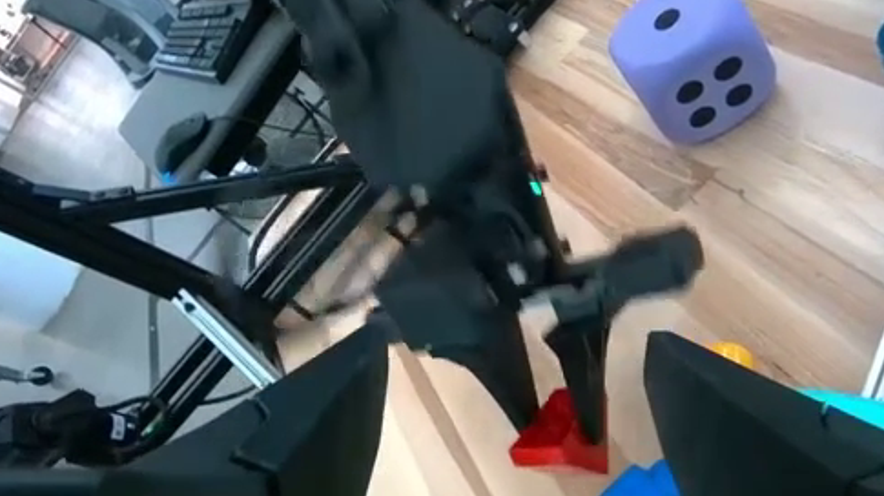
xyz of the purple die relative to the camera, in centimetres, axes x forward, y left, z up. (35.3, -13.7, 12.0)
